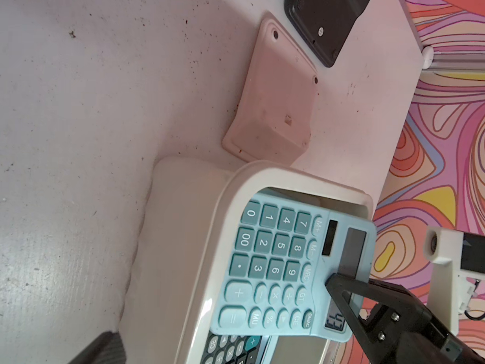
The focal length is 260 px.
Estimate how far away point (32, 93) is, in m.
0.178
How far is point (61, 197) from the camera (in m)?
0.206
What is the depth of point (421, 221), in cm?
71.6
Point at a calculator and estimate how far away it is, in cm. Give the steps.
Pixel: (298, 242)
Endpoints: (279, 335), (316, 205)
Apparent size = sqrt((316 - 279)**2 + (335 - 205)**2) = 135 px
True size ~ 12.4 cm
Distance = focal length * true size / apparent size = 260 * 12.4 / 135 = 23.9 cm
